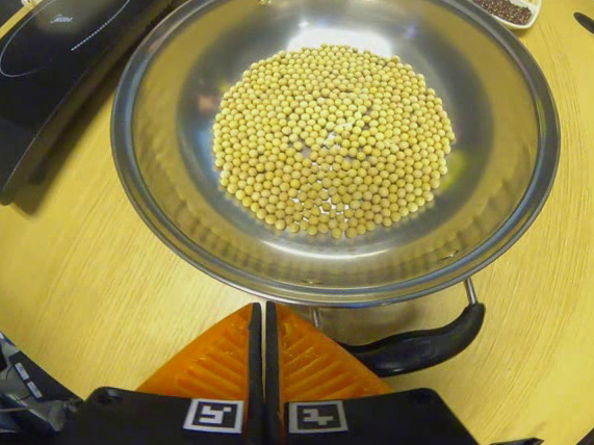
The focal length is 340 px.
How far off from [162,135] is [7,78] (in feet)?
0.783

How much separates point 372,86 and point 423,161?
0.243 feet

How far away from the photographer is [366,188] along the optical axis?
20.1cm

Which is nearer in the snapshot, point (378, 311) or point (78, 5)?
point (378, 311)

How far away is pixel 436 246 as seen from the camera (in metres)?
0.169

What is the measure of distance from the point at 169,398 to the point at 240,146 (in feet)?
0.582

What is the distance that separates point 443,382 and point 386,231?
12.0 centimetres

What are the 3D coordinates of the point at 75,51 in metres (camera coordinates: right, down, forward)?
(-0.205, -0.172, 0.219)

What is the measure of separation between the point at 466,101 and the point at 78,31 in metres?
0.364

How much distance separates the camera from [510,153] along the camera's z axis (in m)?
0.168

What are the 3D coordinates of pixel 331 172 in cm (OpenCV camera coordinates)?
(2.2, -3.5, 20.6)

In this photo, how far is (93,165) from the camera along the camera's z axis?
0.771 ft

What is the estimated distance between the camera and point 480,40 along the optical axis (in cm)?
17.8

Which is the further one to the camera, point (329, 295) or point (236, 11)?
point (236, 11)

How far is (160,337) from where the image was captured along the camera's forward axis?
0.641 feet

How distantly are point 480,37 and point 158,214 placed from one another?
245 millimetres

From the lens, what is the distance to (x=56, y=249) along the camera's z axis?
21.5 centimetres

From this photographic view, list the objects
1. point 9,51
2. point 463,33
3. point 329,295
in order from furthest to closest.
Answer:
1. point 9,51
2. point 463,33
3. point 329,295

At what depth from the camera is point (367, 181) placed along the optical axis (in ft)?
0.664

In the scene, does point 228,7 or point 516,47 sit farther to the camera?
point 228,7

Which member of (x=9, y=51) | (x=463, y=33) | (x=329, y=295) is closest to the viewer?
(x=329, y=295)

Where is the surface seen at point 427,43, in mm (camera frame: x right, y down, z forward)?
(104, -149, 207)

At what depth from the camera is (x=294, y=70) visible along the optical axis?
22.6 centimetres
